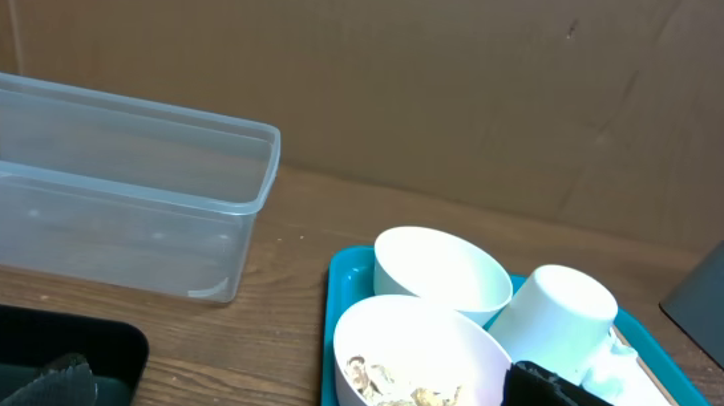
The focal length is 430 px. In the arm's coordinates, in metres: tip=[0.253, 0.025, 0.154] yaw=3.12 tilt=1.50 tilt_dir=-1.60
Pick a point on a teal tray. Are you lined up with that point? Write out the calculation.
Teal tray: at (350, 288)
Spot straight below the gripper: below the image
Gap right in the image ~ 0.079 m
Gap up in the image ~ 0.249 m
Image right, in the arm's axes = (cos(yaw), sin(yaw)) = (cos(3.12), sin(3.12)) = (-1.000, 0.022)
Image up, in the arm's axes = (-sin(yaw), cos(yaw)) = (-0.022, -1.000)
Move = gap right * image right + gap up * image up = 0.079 * (-1.000, 0.022) + 0.249 * (-0.022, -1.000) = (-0.084, -0.247) m
New position = tip + move = (0.253, 0.025) + (-0.084, -0.247) = (0.169, -0.222) m
Length of the move = sqrt((-0.084)**2 + (-0.247)**2) = 0.261 m
Lined up (within 0.02 m)? 0.261 >= 0.02, so no
